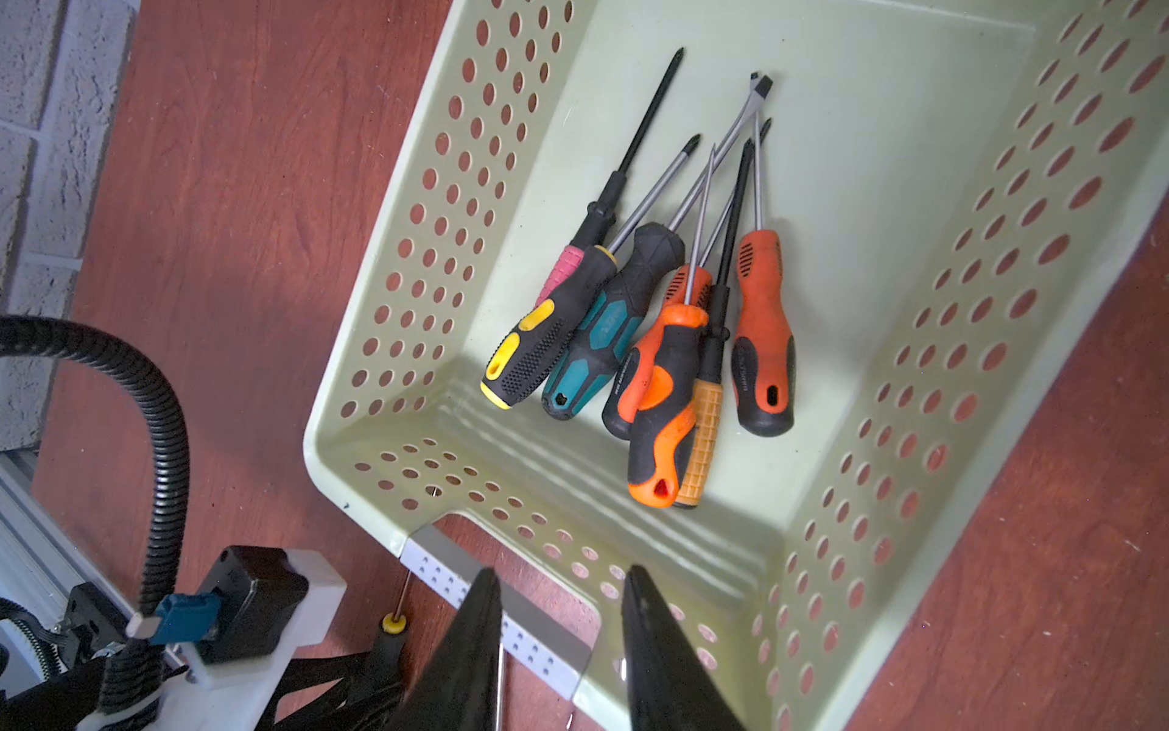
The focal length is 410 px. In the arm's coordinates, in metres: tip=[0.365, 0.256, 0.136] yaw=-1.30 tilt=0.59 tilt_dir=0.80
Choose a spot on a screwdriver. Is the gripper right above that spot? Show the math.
Screwdriver: at (603, 209)
Going straight down, the gripper lands at: (631, 500)
Offset right in the image ≈ -0.021 m
Offset up in the image ≈ 0.127 m
Image right, in the arm's axes = (cos(yaw), sin(yaw)) = (cos(-1.30), sin(-1.30)) = (0.267, -0.964)
Image up, in the arm's axes = (-sin(yaw), cos(yaw)) = (0.964, 0.267)
Move = offset right × image right + offset up × image up = -0.021 × (0.267, -0.964) + 0.127 × (0.964, 0.267) = (0.117, 0.054) m
New position = tip + move = (0.365, 0.256) + (0.117, 0.054) = (0.482, 0.310) m
Length of the move = √(0.117² + 0.054²) = 0.129 m
Lined up (within 0.02 m)? 0.129 ≥ 0.02, so no
